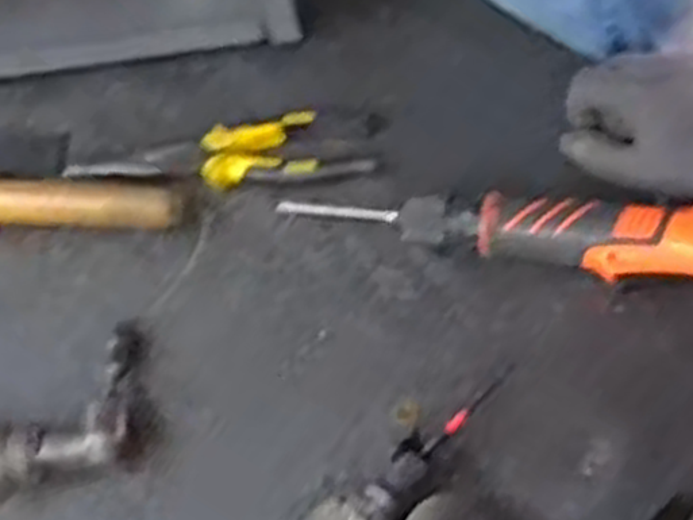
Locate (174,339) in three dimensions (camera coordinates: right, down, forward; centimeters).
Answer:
(-10.2, 4.9, 66.7)

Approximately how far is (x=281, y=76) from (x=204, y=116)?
2.35 inches

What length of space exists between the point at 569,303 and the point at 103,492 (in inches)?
11.44

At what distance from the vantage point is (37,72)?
810 millimetres

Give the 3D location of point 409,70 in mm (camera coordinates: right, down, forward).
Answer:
(44, -127, 738)

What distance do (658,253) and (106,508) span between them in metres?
0.35

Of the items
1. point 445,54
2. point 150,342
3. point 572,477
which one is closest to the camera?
point 572,477

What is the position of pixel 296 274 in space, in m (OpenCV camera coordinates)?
(-0.030, 0.010, 0.687)

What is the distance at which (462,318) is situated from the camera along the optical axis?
646mm

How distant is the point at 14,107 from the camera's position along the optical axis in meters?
0.80

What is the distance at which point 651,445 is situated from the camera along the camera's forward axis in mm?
583

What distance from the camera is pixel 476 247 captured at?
0.65 m

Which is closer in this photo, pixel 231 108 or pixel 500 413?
pixel 500 413

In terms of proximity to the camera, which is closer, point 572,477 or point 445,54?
point 572,477

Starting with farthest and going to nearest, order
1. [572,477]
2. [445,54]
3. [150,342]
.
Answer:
1. [445,54]
2. [150,342]
3. [572,477]

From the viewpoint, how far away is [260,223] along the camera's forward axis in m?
0.71

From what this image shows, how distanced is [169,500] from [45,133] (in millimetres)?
301

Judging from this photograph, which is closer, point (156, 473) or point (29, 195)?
point (156, 473)

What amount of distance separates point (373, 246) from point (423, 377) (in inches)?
4.02

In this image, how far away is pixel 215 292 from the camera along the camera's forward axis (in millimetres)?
687

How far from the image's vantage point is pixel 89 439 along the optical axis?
0.61 meters

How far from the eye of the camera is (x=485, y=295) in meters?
0.65

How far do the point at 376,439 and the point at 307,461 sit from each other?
4.1 centimetres
